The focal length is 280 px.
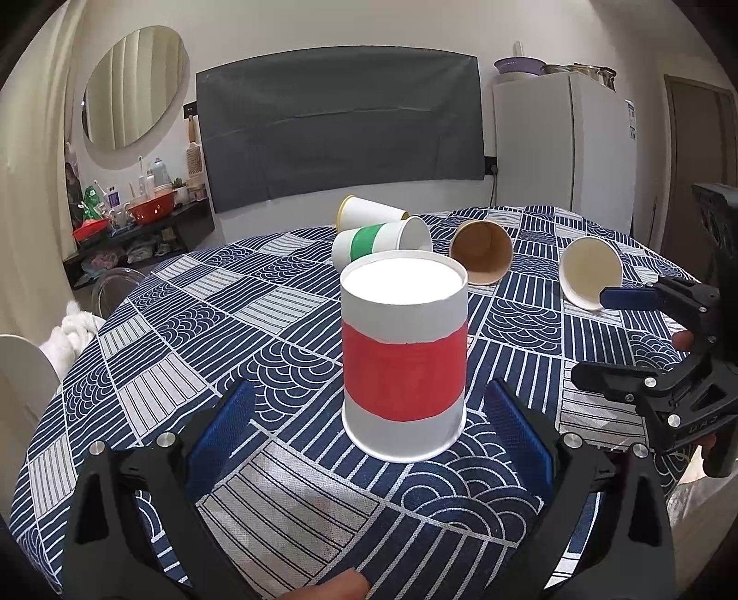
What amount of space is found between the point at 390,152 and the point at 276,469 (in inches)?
43.84

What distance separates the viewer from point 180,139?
2.600 feet

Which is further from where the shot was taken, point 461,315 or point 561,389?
point 561,389

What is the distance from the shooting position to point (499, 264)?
294 mm

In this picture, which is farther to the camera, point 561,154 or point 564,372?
point 561,154

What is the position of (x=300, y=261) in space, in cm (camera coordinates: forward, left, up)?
(38.3, 9.3, 5.5)

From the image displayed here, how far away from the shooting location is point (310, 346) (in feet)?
0.73

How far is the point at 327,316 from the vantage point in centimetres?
25.8

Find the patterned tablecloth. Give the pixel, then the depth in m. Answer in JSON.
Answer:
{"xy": [286, 499], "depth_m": 0.112}

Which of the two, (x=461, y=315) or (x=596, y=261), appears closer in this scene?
(x=461, y=315)

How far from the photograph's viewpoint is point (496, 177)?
113.2 cm

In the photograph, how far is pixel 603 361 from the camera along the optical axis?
166 mm

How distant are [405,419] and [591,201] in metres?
1.00

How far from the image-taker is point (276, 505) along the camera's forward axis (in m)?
0.11

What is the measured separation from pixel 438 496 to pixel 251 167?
1.11 meters

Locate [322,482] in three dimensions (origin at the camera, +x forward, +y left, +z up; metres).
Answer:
(0.122, 0.023, -0.091)

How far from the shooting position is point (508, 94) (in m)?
0.85

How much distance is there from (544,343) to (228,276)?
386 millimetres
